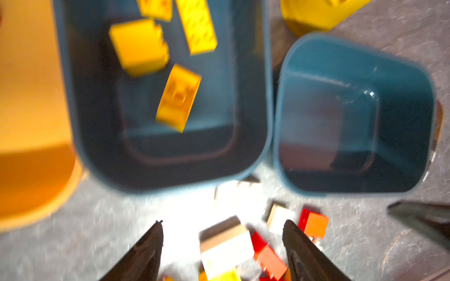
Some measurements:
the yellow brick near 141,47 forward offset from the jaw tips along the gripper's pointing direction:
4.4 inches.
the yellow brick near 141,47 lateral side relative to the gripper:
Left.
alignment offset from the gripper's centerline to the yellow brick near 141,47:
3.0 inches to the left, then 3.7 inches up.
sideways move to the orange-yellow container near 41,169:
7.3 inches to the left.
